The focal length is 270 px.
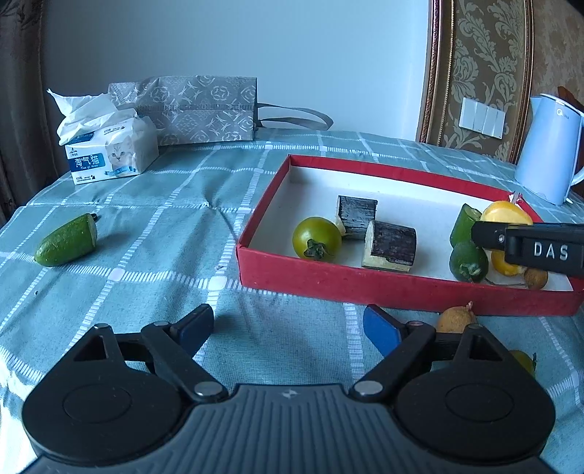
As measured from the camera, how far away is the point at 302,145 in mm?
438

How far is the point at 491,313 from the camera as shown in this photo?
15.5 centimetres

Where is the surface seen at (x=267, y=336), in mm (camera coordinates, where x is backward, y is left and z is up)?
(-150, 12, -53)

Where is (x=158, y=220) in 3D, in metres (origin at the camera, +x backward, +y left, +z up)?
(-0.246, 0.128, 0.022)

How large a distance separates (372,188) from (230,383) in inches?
10.21

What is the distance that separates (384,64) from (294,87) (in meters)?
0.253

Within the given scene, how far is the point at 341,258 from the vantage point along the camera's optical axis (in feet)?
0.675

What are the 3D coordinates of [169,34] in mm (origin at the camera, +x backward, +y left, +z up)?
(-541, 332, 581)

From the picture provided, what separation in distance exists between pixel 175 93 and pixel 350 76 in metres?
0.454

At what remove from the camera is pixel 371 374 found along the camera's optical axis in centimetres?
6.5

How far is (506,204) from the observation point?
158mm

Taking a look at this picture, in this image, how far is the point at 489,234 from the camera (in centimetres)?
14.7

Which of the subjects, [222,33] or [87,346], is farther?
[222,33]

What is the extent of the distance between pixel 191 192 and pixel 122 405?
27.3 cm

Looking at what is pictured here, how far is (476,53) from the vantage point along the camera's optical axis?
18.60 inches

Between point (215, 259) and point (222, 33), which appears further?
point (222, 33)

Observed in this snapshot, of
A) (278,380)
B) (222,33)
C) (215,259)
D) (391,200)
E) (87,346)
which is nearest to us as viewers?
(87,346)

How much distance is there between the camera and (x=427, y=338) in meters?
0.081

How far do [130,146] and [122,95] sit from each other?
0.560 feet

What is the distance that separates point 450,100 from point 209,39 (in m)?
0.668

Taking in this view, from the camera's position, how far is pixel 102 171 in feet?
1.066

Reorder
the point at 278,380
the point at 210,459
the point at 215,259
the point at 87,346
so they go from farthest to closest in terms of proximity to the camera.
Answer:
the point at 215,259, the point at 278,380, the point at 87,346, the point at 210,459
